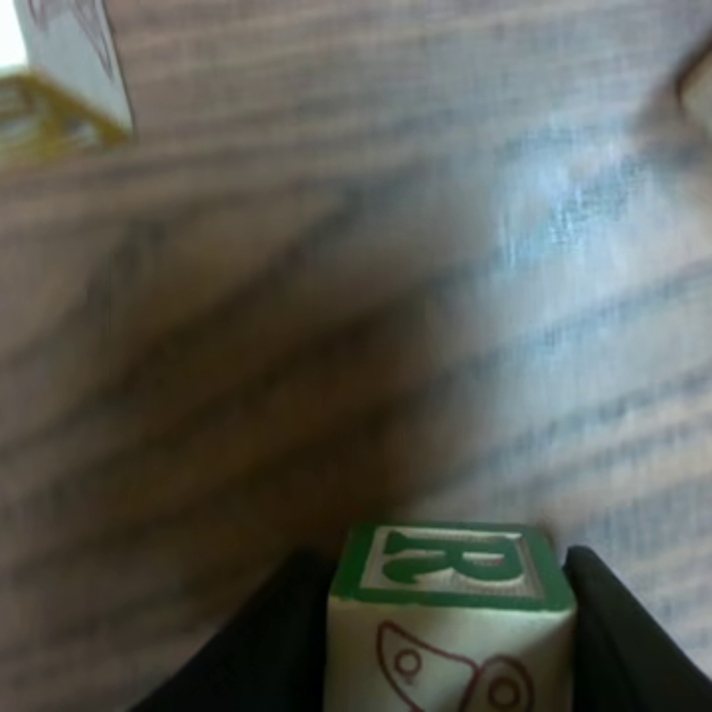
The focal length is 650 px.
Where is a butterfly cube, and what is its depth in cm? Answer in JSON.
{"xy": [449, 596], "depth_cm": 7.7}
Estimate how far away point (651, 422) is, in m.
0.104
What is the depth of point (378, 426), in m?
0.102
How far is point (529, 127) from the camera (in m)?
0.099
